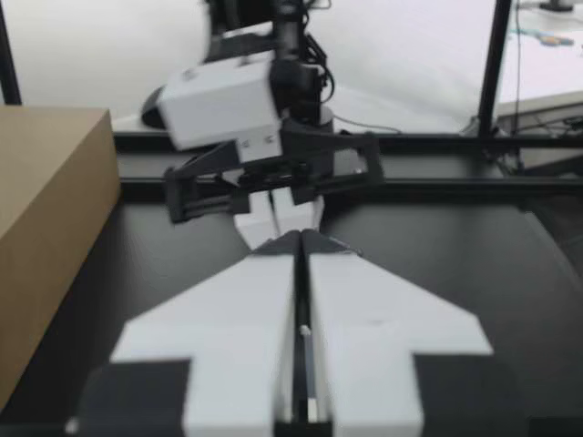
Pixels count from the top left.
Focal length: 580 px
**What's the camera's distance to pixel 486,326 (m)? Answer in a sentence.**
The camera's distance to pixel 486,326 comes out to 0.558 m.

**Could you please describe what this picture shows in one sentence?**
A view from above a gripper's white and black fingers shows another robot arm with a similar gripper facing it over a dark work surface, with a plain brown box-like object at the left edge.

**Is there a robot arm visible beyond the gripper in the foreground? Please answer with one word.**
Yes

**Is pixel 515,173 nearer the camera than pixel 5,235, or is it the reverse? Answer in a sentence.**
Of pixel 515,173 and pixel 5,235, the lower depth value goes to pixel 5,235.

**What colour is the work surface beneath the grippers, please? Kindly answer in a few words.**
Black or dark grey

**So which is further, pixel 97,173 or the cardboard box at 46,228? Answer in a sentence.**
Between pixel 97,173 and the cardboard box at 46,228, the object deeper in the scene is pixel 97,173.

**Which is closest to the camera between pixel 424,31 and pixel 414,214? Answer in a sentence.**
Comparing pixel 424,31 and pixel 414,214, the smaller distance from the camera belongs to pixel 414,214.

